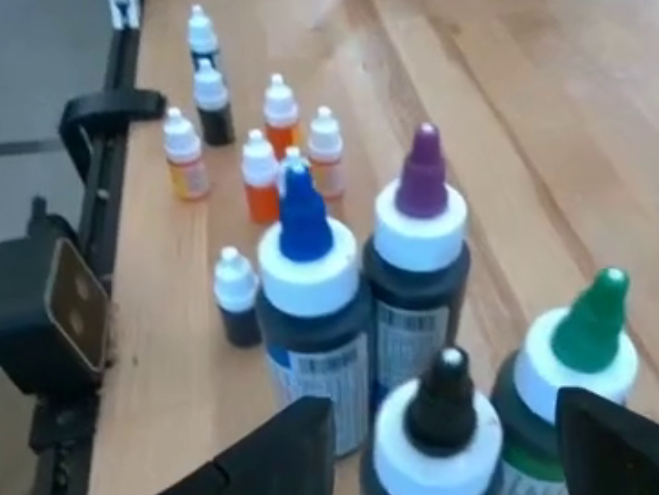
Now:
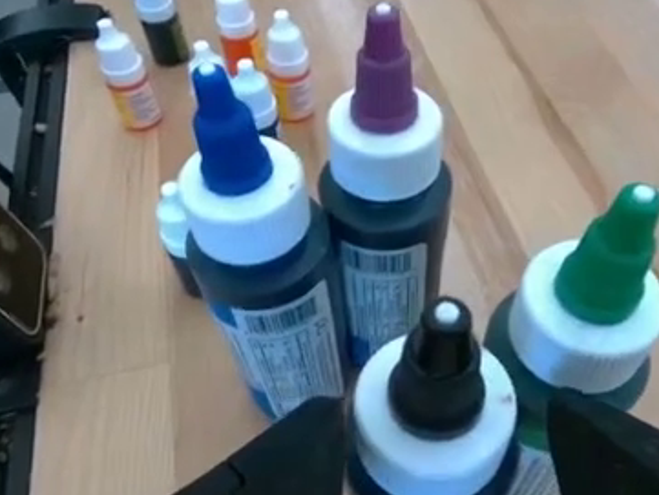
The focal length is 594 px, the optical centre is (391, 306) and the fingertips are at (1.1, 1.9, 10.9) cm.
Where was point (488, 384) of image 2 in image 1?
[478, 410]
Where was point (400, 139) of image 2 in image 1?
[434, 224]
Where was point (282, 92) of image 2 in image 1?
[319, 174]
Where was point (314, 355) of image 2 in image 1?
[350, 395]
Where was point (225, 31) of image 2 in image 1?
[271, 121]
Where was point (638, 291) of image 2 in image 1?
[613, 346]
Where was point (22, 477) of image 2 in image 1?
out of view
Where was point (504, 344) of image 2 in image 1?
[511, 392]
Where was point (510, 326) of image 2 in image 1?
[515, 373]
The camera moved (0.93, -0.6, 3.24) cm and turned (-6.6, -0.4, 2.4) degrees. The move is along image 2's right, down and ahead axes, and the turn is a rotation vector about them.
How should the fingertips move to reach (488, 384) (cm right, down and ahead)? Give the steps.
Same point in image 1: (478, 410)
Lens distortion: small
With the camera's turn undone = (478, 410) rotated by (6.6, 0.4, -2.4) degrees = (484, 337)
Parallax in y = 337 − 384 = -47 px
Pixels from centre = 337 − 306 = 31 px
Depth = (focal length × move down − pixels from centre × move ahead) ÷ parallax = (594 × (-0.6) − 31 × 3.24) ÷ (-47) = (-356.4 − 100.44) ÷ (-47) = -456.84 ÷ (-47) = 9.7 cm
Right of the camera = (x − centre x) × depth ÷ focal length = (488 − 391) × 9.7 ÷ 594 = 1.6 cm
Down from the camera = (y − centre y) × depth ÷ focal length = (384 − 306) × 9.7 ÷ 594 = 1.3 cm
From the fingertips = (right, down, depth) − fingertips = (1.6, 1.3, 9.7) − (1.1, 1.9, 10.9) = (0.5, -0.6, -1.2) cm
Between the fingers? yes
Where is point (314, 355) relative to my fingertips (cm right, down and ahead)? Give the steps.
Same point in image 1: (350, 395)
Lens distortion: small
With the camera's turn undone = (350, 395) rotated by (6.6, 0.4, -2.4) degrees = (357, 327)
Parallax in x = 357 − 314 = 43 px
Pixels from centre = 357 − 391 = -34 px
Depth = (focal length × move right − pixels from centre × move ahead) ÷ parallax = (594 × 0.93 − (-34) × 3.24) ÷ 43 = (552.42 − (-110.16)) ÷ 43 = 662.58 ÷ 43 = 15.4 cm
Right of the camera = (x − centre x) × depth ÷ focal length = (314 − 391) × 15.4 ÷ 594 = -2.0 cm
Down from the camera = (y − centre y) × depth ÷ focal length = (355 − 306) × 15.4 ÷ 594 = 1.3 cm
From the fingertips = (right, down, depth) − fingertips = (-2.0, 1.3, 15.4) − (1.1, 1.9, 10.9) = (-3.1, -0.6, 4.5) cm
Between the fingers? no
